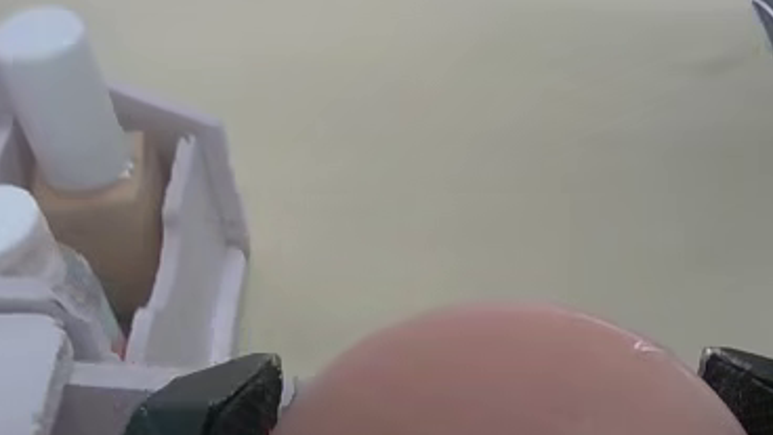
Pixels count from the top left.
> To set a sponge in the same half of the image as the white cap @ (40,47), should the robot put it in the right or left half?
left
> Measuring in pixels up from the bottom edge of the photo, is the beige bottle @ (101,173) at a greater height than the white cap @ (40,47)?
no
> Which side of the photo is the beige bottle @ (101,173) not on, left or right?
right
